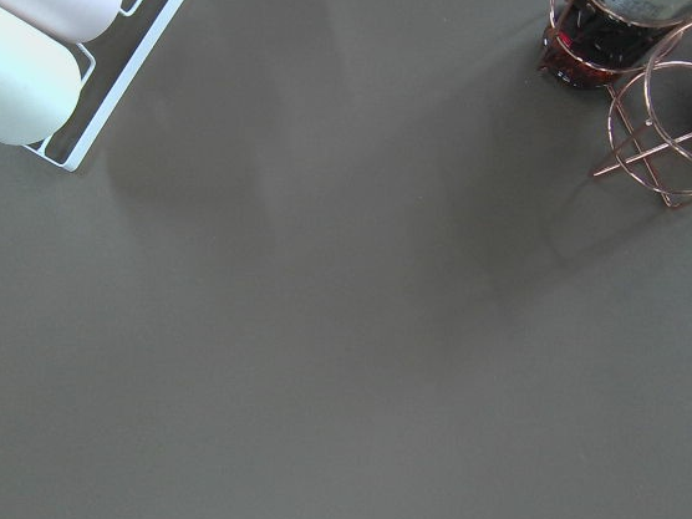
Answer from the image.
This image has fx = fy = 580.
<question>Distance from camera to the point at (219, 319): does it exceed 40in?</question>
<answer>No</answer>
<question>22in — is the point at (458, 152) closer than that to the camera?</question>
<answer>Yes</answer>
<question>The point at (586, 316) is less than 7in from camera, true?</question>
<answer>No</answer>
<question>From the camera, how far is the point at (20, 266) (inches)? Just the number.</question>
<answer>17.5</answer>
